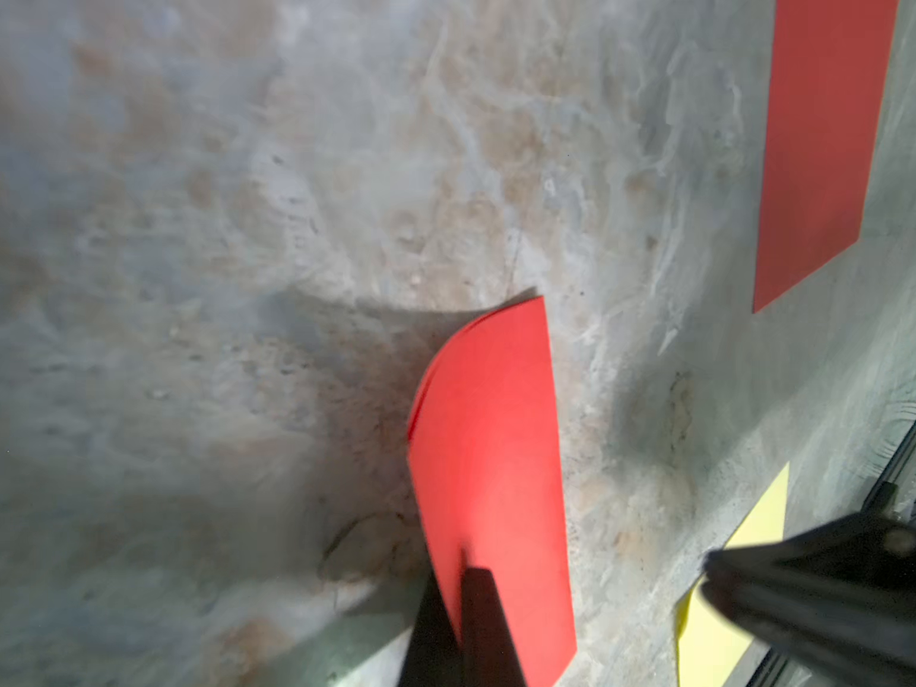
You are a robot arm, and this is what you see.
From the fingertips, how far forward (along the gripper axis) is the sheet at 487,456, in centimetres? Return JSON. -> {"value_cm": 1.5}
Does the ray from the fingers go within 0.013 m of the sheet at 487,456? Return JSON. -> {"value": false}
